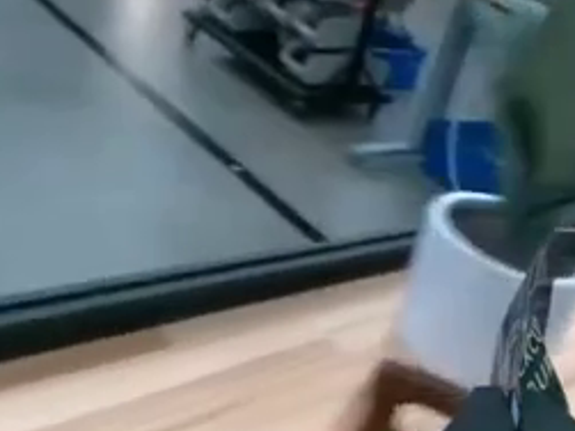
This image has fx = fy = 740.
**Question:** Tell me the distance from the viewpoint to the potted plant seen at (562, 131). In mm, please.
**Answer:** 317 millimetres or so.

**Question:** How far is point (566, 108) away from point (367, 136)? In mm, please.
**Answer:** They're about 2837 millimetres apart.

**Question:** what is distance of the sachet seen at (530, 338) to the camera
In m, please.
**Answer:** Its depth is about 0.120 metres.

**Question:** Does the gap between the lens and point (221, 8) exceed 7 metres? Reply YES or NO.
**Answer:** NO

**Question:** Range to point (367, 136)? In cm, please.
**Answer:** Roughly 312.1 centimetres from the viewpoint.

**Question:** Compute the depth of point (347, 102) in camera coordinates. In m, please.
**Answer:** I'd say 3.217 metres.

